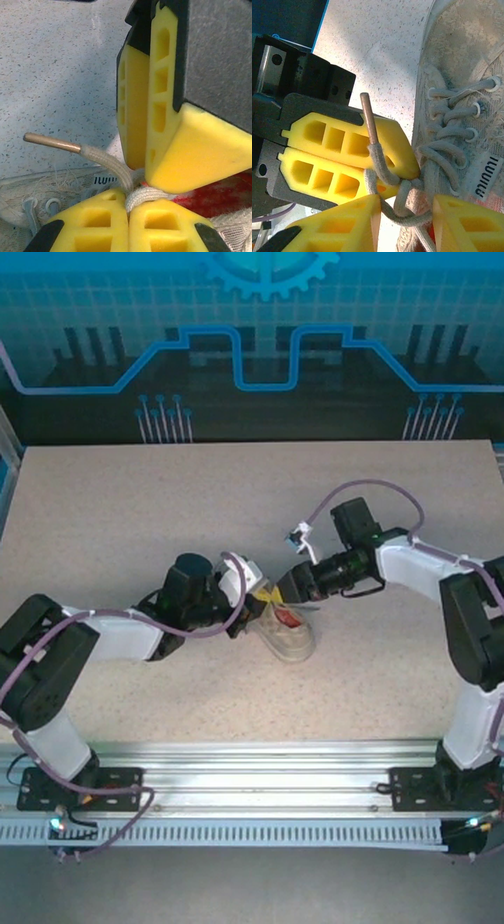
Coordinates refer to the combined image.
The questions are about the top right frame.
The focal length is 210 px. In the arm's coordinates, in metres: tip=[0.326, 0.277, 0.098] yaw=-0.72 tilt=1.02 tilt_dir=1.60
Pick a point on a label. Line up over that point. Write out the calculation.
Label: at (490, 176)
Where the gripper would land: (453, 197)
Gap right in the picture ≈ 0.020 m
Gap up in the picture ≈ 0.012 m
Picture right, in the arm's axes = (cos(yaw), sin(yaw)) = (cos(-0.72), sin(-0.72)) = (0.752, -0.659)
Picture up, in the arm's axes = (-sin(yaw), cos(yaw)) = (0.659, 0.752)
Move = gap right × picture right + gap up × picture up = 0.020 × (0.752, -0.659) + 0.012 × (0.659, 0.752) = (0.023, -0.004) m
Target = tip + move = (0.326, 0.277) + (0.023, -0.004) = (0.349, 0.273) m
Length of the move = √(0.023² + (-0.004)²) = 0.023 m
Already lined up (within 0.02 m)? 0.023 ≥ 0.02, so no
